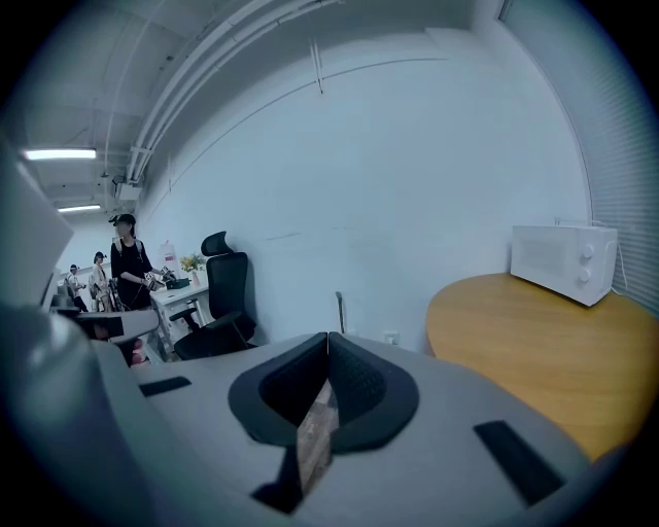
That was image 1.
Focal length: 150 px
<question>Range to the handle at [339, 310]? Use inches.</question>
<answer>35.9</answer>
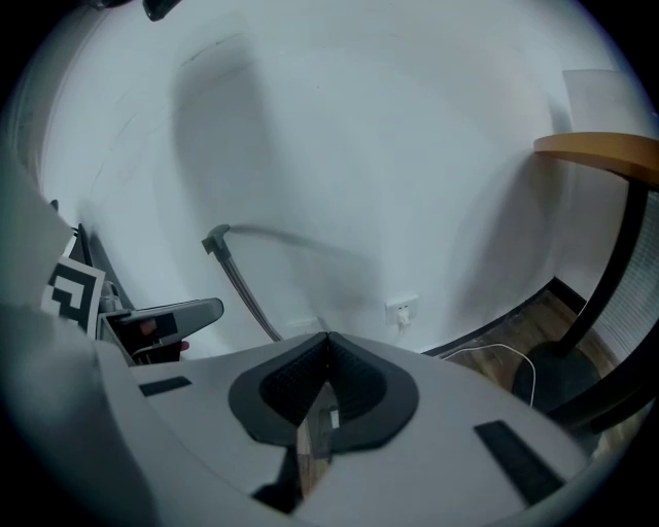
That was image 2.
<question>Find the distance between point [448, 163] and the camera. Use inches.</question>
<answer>8.7</answer>
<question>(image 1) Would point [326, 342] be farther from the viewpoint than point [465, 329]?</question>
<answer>no</answer>
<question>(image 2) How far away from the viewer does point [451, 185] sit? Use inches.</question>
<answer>9.5</answer>
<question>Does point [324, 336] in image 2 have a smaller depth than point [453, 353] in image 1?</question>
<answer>yes</answer>
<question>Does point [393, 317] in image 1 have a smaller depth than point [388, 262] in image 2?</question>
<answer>no</answer>
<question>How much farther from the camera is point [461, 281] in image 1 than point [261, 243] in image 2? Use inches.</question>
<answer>14.4</answer>
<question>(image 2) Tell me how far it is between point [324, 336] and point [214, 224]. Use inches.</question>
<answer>11.9</answer>
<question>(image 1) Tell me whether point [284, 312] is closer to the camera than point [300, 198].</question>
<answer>no</answer>
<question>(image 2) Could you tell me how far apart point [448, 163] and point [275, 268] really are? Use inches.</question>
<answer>15.7</answer>
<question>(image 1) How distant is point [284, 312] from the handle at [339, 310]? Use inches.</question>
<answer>16.1</answer>
